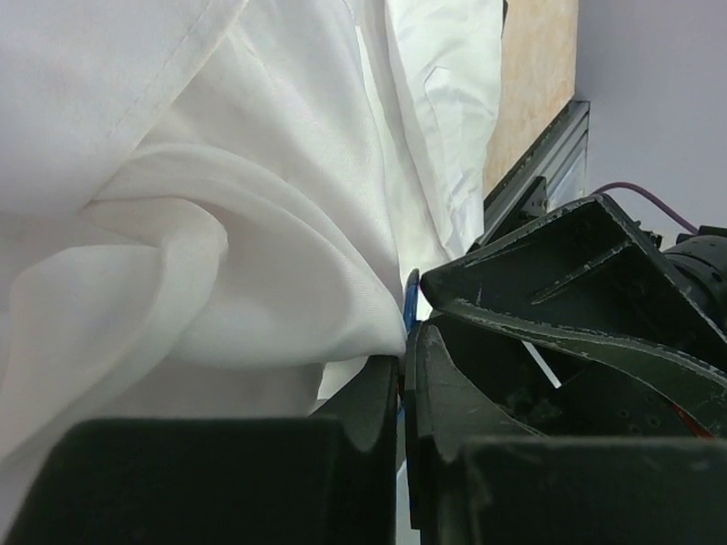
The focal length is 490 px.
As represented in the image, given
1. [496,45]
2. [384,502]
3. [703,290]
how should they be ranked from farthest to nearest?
[496,45] > [703,290] > [384,502]

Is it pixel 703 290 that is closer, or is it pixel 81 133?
pixel 81 133

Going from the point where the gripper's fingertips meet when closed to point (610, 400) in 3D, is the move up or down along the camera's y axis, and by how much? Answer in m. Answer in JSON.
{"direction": "down", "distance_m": 0.032}

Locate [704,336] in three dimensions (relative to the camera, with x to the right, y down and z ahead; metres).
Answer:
(0.115, 0.022, 0.154)

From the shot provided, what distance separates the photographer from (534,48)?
0.51 meters

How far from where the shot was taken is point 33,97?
13.4 centimetres

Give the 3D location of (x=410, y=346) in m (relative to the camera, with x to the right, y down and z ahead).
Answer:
(0.012, 0.019, 0.127)

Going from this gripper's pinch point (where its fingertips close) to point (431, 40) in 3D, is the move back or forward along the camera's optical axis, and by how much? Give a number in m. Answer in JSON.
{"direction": "forward", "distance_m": 0.200}

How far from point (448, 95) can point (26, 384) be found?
322 mm

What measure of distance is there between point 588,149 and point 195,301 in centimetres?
77.3

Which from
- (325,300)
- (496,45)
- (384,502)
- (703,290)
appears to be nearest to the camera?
(384,502)

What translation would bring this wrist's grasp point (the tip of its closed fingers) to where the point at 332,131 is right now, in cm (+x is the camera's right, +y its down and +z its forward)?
(-2.5, -6.8, 2.3)

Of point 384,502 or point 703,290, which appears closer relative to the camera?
point 384,502

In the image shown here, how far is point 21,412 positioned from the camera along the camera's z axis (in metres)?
0.16

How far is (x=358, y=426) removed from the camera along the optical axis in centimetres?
7.5

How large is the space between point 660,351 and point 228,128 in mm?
156

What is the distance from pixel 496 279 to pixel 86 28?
5.48 inches

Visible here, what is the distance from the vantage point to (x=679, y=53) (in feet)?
2.01

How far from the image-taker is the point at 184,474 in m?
0.03

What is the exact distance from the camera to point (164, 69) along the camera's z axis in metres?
0.15

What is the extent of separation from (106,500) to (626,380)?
0.20 m

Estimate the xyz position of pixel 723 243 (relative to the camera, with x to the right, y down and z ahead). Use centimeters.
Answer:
(19.3, -1.6, 24.4)

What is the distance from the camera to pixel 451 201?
428mm

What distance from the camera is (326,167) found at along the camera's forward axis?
16.5 cm

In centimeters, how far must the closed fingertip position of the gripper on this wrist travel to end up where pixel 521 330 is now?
3.5

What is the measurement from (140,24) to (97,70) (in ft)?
0.06

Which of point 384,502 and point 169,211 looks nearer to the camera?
point 384,502
